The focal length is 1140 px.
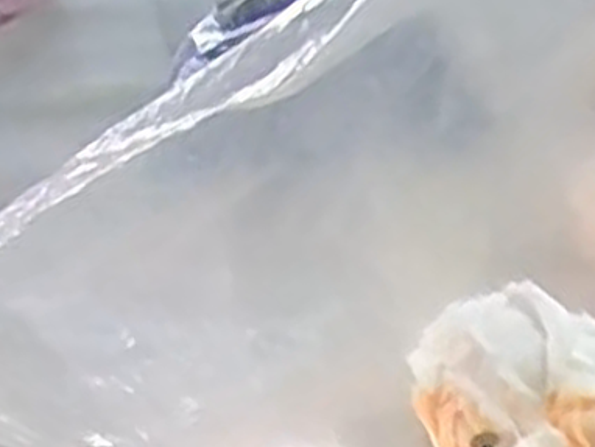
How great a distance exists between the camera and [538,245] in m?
0.546

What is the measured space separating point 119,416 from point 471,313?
12.8 centimetres

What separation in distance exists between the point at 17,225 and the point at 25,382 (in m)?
0.048

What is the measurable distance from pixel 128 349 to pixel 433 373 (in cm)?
10.7

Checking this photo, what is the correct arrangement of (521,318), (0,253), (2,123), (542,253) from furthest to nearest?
(2,123)
(542,253)
(521,318)
(0,253)

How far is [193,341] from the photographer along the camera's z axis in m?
0.366

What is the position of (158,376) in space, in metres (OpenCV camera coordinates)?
(-0.044, 0.048, 0.355)

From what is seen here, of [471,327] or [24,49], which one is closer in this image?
[471,327]

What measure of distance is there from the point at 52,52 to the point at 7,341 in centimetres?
45.1

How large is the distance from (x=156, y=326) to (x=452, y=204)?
255 millimetres

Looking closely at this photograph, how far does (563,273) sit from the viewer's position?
0.537m

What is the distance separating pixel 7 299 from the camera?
33.9cm

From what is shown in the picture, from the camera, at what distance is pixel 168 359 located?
0.358 metres

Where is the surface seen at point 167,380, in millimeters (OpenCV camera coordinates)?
(-41, 50, 358)

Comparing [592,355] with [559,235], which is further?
[559,235]

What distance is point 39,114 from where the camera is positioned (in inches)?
28.12

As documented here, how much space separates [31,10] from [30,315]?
0.526 m

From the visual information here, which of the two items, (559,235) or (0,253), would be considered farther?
(559,235)

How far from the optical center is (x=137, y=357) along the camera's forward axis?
350mm

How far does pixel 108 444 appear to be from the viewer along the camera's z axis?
0.342m

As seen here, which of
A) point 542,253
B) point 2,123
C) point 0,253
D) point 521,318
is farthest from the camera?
point 2,123

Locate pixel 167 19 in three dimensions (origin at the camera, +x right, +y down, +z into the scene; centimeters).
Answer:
(-9.1, -14.3, 79.3)

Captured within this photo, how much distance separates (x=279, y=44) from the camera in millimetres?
394
